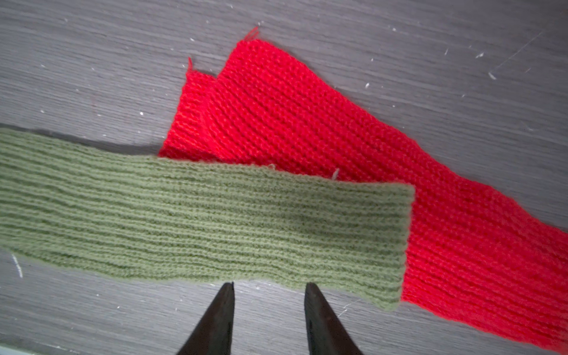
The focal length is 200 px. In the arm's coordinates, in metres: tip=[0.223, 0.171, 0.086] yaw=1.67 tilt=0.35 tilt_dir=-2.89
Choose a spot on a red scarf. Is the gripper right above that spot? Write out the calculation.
Red scarf: at (306, 123)
Going straight down, the gripper lands at: (282, 240)
Error right in the picture: about 0.016 m
Error up in the picture: about 0.082 m
Picture right, in the arm's axes = (cos(yaw), sin(yaw)) = (cos(1.67), sin(1.67)) = (-0.099, 0.995)
Picture up, in the arm's axes = (-sin(yaw), cos(yaw)) = (-0.995, -0.099)
Move = error right * picture right + error up * picture up = 0.016 * (-0.099, 0.995) + 0.082 * (-0.995, -0.099) = (-0.083, 0.008) m
Target = tip + move = (0.223, 0.171) + (-0.083, 0.008) = (0.140, 0.179) m
Distance to move = sqrt((-0.083)^2 + 0.008^2) = 0.083 m
Lined up (within 0.02 m)? 0.083 >= 0.02, so no
